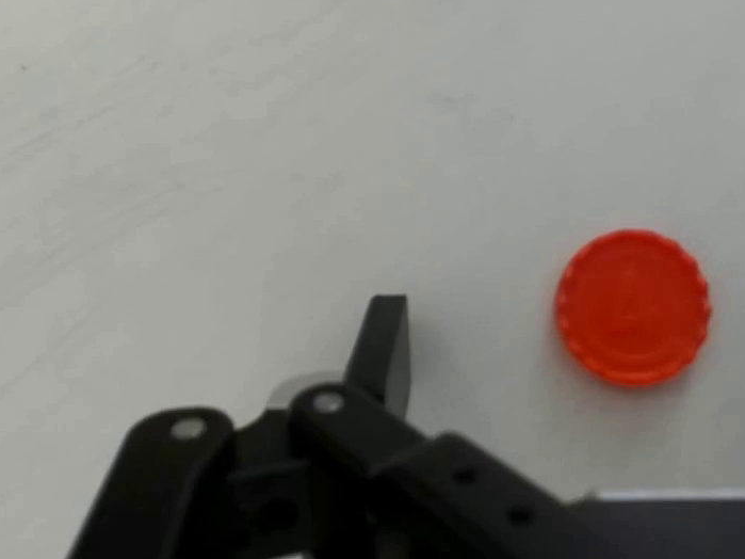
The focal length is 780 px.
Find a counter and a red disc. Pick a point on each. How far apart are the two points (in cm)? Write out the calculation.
Counter: pixel (264, 101), depth ≈ 16.3 cm
Red disc: pixel (632, 307), depth ≈ 16.2 cm
Gap in the image plane ≈ 8.8 cm
Depth gap = 16.3 − 16.2 = 0.1 cm
Distance = √(gap in the image plane² + depth gap²) = √(8.8² + 0.1²) = 8.8 cm
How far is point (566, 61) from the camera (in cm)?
16.7
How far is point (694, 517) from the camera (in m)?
0.09
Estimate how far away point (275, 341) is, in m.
0.16
